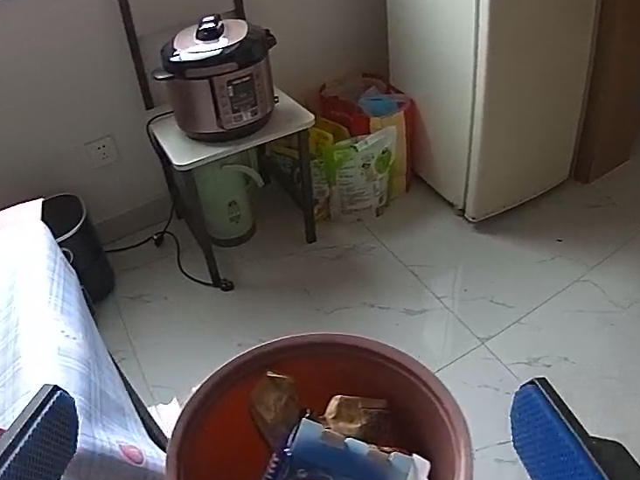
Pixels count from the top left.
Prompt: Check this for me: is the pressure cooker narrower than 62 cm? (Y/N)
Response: Y

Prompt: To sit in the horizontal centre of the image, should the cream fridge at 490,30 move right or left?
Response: Left

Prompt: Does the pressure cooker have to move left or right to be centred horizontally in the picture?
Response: Right

